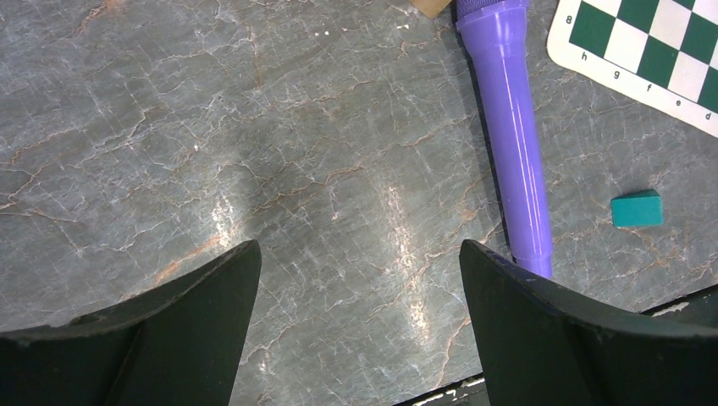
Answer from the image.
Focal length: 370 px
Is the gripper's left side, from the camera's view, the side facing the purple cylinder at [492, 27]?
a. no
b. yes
a
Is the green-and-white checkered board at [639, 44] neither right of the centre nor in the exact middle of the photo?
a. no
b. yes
a
